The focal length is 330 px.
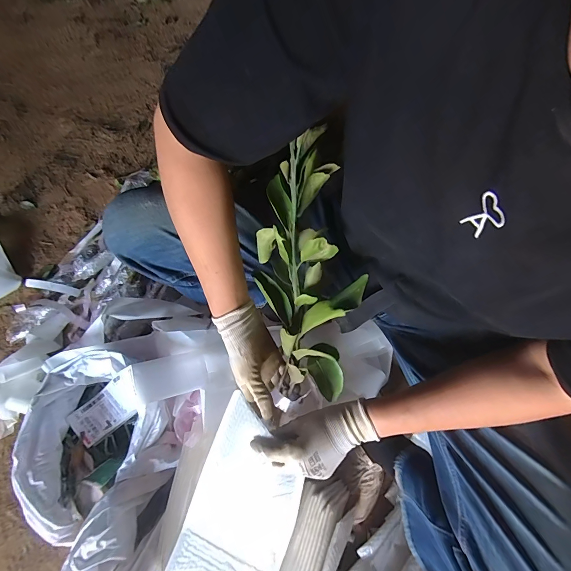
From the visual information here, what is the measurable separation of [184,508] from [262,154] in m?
0.606

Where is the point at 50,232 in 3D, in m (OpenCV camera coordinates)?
(-0.618, -0.140, 0.861)

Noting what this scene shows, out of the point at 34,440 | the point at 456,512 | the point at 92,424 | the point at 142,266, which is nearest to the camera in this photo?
the point at 456,512

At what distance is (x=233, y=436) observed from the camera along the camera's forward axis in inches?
19.56

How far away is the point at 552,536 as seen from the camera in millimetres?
342

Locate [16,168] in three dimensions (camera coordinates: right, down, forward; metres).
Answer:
(-0.745, -0.325, 0.903)

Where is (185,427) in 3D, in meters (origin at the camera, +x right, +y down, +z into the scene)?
(-0.201, 0.286, 0.657)

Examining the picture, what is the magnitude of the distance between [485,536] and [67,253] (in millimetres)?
992

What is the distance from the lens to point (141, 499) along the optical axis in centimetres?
59.7

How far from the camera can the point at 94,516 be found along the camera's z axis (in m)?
0.544

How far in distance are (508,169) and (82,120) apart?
1103 mm

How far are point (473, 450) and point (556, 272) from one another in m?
0.307

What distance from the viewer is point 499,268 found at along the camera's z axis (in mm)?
249

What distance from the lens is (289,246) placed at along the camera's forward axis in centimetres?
37.8

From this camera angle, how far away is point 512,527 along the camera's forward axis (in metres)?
0.366

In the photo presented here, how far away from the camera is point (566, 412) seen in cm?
34.2

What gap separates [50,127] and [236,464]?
103.6 cm

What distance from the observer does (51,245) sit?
2.793 feet

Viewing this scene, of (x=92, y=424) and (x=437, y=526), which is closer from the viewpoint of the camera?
(x=437, y=526)

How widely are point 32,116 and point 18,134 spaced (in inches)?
2.57

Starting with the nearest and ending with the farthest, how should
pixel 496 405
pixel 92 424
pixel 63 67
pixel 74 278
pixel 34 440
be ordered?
1. pixel 496 405
2. pixel 34 440
3. pixel 92 424
4. pixel 74 278
5. pixel 63 67

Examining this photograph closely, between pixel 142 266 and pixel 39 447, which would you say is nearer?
pixel 142 266

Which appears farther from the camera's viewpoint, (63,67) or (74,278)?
(63,67)
